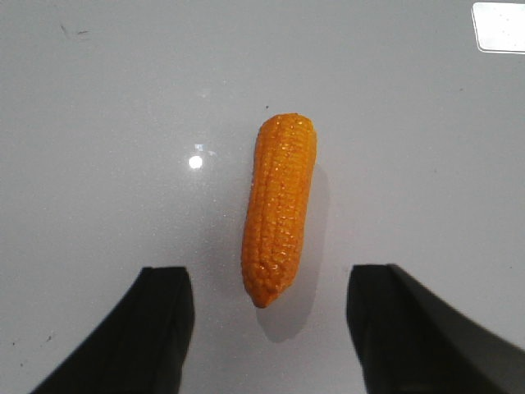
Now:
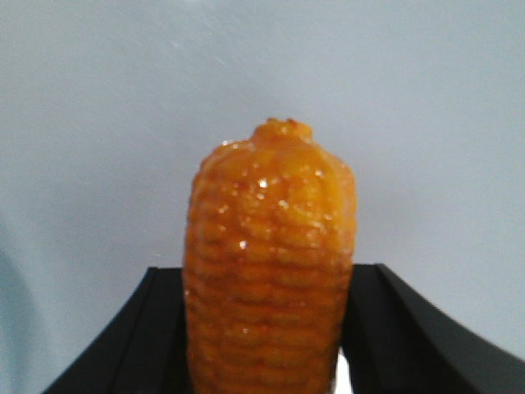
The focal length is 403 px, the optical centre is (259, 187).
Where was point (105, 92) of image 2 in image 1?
[145, 87]
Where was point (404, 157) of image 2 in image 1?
[294, 98]
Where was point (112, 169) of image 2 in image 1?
[148, 118]
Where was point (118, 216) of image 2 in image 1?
[151, 137]
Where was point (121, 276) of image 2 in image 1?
[152, 164]
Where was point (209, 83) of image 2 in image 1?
[196, 79]
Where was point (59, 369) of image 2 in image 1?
[117, 212]
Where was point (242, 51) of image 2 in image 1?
[211, 65]
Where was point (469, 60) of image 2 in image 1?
[319, 58]
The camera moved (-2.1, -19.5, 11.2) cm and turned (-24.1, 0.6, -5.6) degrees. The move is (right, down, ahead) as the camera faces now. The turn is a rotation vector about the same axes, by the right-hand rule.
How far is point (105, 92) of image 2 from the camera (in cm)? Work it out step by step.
Same point in image 1: (145, 87)
Lens distortion: small
Without the rotation = (145, 87) rotated by (24.1, -0.6, 5.6) degrees = (135, -144)
Parallax in y = -144 - 92 = -236 px
Pixels from centre = -144 - 187 = -331 px
Depth = (focal length * move down - pixels from centre * move ahead) / parallax = (403 * (-19.5) - (-331) * 11.2) / (-236) = (-7858.5 - (-3707.2)) / (-236) = -4151.3 / (-236) = 17.6 cm
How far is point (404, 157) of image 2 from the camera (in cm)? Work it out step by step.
Same point in image 1: (294, 98)
Lens distortion: small
Without the rotation = (294, 98) rotated by (24.1, -0.6, 5.6) degrees = (317, -106)
Parallax in y = -106 - 157 = -263 px
Pixels from centre = -106 - 187 = -293 px
Depth = (focal length * move down - pixels from centre * move ahead) / parallax = (403 * (-19.5) - (-293) * 11.2) / (-263) = (-7858.5 - (-3281.6)) / (-263) = -4576.9 / (-263) = 17.4 cm
